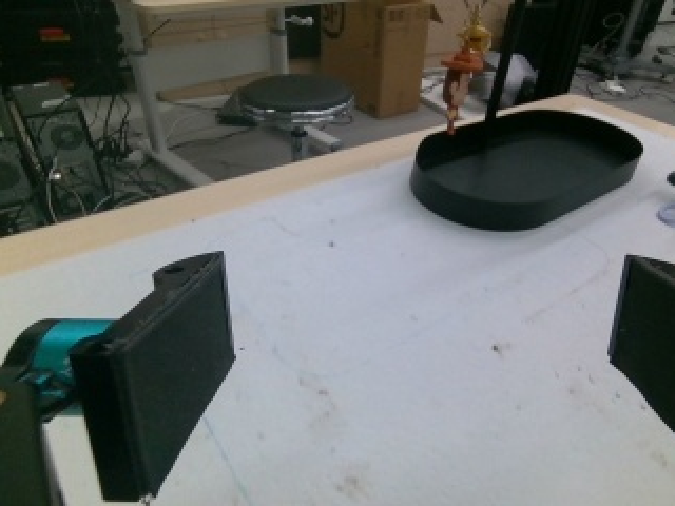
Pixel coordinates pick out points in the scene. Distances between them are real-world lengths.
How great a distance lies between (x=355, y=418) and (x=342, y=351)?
48mm

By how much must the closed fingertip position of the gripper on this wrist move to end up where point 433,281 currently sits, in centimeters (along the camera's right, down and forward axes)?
(5.4, 1.5, 23.1)

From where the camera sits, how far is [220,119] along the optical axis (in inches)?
84.83

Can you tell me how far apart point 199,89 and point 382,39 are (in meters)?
0.960

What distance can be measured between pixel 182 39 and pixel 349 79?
79.9 cm

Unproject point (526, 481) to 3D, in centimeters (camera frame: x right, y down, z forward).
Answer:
(9.3, 11.3, 21.8)

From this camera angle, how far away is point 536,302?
32.5 cm

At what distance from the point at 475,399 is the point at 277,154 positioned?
178.2 cm

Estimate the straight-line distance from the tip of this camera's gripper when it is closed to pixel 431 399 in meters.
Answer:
0.168

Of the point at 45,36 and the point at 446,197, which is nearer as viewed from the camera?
the point at 446,197

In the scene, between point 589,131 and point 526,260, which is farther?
point 589,131

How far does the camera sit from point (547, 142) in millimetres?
551

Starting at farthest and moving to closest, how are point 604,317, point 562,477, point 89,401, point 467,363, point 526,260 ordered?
point 526,260, point 604,317, point 467,363, point 562,477, point 89,401

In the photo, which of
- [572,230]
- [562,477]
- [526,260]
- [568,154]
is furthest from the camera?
[568,154]

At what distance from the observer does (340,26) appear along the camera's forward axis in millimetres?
2224

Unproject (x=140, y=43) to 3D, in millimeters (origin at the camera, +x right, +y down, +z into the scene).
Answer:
(-658, -705, 1577)

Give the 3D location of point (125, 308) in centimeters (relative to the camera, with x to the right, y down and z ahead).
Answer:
(-13.9, 3.7, 31.3)

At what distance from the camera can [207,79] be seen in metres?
1.828

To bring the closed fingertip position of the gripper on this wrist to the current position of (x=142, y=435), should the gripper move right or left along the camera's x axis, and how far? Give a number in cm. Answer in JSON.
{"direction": "left", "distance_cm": 4.8}

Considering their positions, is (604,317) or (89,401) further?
(604,317)

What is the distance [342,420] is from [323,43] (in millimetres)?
2462

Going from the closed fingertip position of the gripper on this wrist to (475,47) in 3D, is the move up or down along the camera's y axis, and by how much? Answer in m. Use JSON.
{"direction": "up", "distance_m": 0.180}

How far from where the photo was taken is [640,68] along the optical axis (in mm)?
3173

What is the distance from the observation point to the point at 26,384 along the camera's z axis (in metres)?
0.067

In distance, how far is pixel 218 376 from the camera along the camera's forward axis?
93 millimetres

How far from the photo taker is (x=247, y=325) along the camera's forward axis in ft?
0.988

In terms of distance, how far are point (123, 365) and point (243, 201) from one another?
1.296 feet
